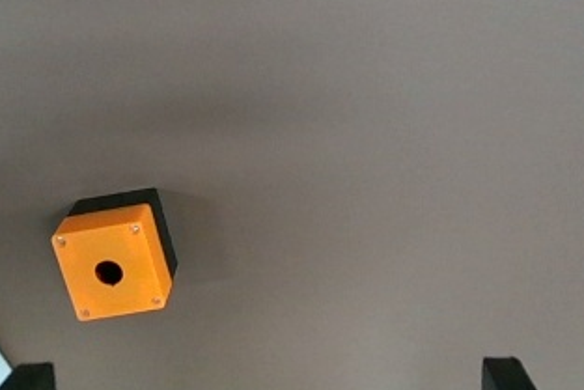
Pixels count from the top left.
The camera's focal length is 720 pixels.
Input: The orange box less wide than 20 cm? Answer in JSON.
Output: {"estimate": true}
